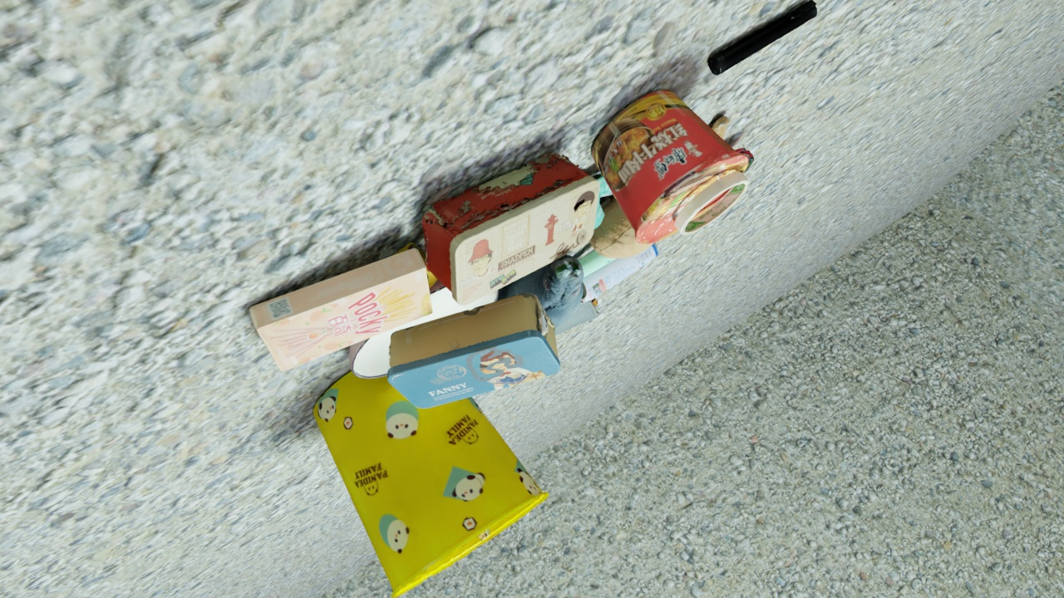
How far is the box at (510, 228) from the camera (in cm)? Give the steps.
Opposite edges: (426, 265), (599, 182)
True size: about 18.4 cm
Size in pixels = sqrt((599 - 426)^2 + (265 - 182)^2) = 192 px
Focal length: about 760 px
Distance = focal length * true size / size in pixels = 760 * 18.4 / 192 = 72.8 cm
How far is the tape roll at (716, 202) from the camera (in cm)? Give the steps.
Opposite edges: (676, 228), (745, 176)
True size: about 9.0 cm
Size in pixels = sqrt((745 - 676)^2 + (228 - 176)^2) = 86 px
Distance = focal length * true size / size in pixels = 760 * 9.0 / 86 = 79.5 cm
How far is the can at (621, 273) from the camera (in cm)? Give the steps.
Opposite edges: (583, 299), (657, 249)
True size: about 13.1 cm
Size in pixels = sqrt((657 - 583)^2 + (299 - 249)^2) = 89 px
Distance = focal length * true size / size in pixels = 760 * 13.1 / 89 = 111.9 cm
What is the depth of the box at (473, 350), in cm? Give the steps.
Opposite edges: (387, 375), (554, 329)
True size: about 18.0 cm
Size in pixels = sqrt((554 - 387)^2 + (375 - 329)^2) = 173 px
Distance = focal length * true size / size in pixels = 760 * 18.0 / 173 = 79.1 cm
